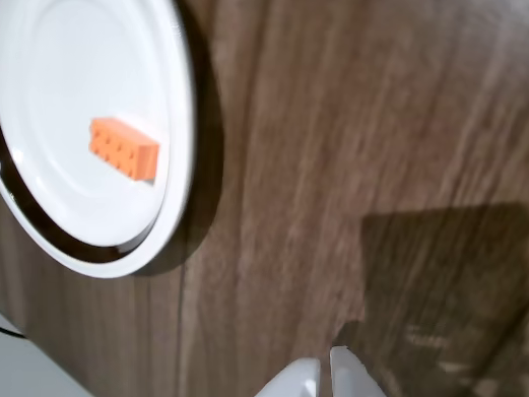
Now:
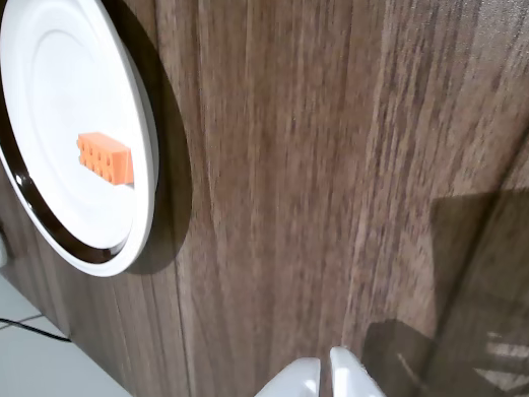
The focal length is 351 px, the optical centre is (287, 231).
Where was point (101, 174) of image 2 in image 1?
[117, 166]
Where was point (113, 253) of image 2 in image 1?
[118, 254]
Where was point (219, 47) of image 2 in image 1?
[287, 51]
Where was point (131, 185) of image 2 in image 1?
[150, 181]
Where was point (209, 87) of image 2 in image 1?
[266, 91]
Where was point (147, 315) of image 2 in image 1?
[135, 318]
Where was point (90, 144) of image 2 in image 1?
[109, 132]
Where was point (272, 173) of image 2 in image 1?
[326, 189]
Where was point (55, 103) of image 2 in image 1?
[61, 78]
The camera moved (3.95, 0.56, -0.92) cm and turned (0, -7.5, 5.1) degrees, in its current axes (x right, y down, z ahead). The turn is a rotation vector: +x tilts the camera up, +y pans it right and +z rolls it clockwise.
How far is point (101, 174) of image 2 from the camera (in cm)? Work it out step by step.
Match in image 1: (117, 166)
Lens distortion: small
Without the rotation = (117, 166) rotated by (0, 7.5, -5.1) degrees = (166, 182)
Shift in x = 166 - 101 = 65 px
Pixels from centre = 166 - 287 = -121 px
Depth = (focal length × move right - pixels from centre × move ahead) / shift = (351 × 3.95 - (-121) × (-0.92)) / 65 = (1386.45 - 111.32) / 65 = 1275.13 / 65 = 19.6 cm
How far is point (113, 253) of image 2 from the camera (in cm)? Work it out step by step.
Match in image 1: (118, 254)
Lens distortion: small
Without the rotation = (118, 254) rotated by (0, 7.5, -5.1) degrees = (174, 265)
Shift in x = 174 - 113 = 61 px
Pixels from centre = 174 - 287 = -113 px
Depth = (focal length × move right - pixels from centre × move ahead) / shift = (351 × 3.95 - (-113) × (-0.92)) / 61 = (1386.45 - 103.96) / 61 = 1282.49 / 61 = 21.0 cm
